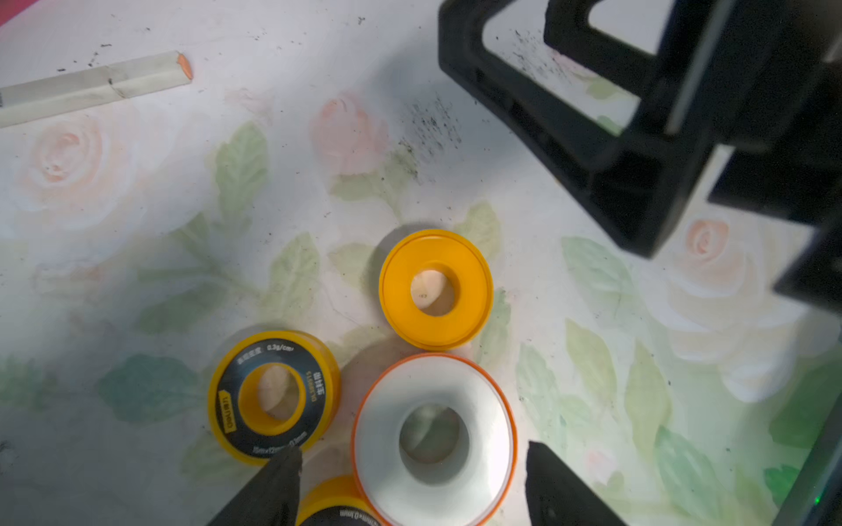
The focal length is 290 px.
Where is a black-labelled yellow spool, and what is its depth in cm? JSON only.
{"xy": [250, 431], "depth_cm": 12.6}
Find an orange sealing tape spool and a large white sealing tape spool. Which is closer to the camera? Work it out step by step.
Orange sealing tape spool: pixel (440, 250), depth ≈ 14.5 cm
Large white sealing tape spool: pixel (451, 492), depth ≈ 12.0 cm
Compare the depths: 12.0 < 14.5
Answer: large white sealing tape spool
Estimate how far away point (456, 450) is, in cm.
14.1
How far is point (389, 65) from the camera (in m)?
0.176
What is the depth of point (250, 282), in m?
0.151
